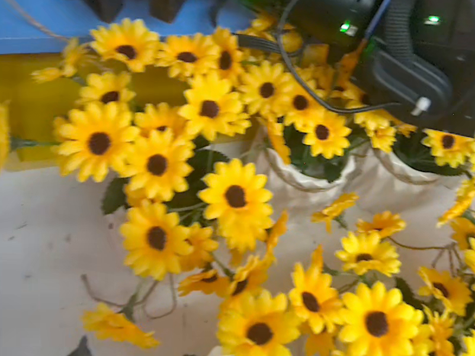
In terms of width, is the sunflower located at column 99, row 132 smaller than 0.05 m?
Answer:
yes
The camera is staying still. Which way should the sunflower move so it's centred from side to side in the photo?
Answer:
right
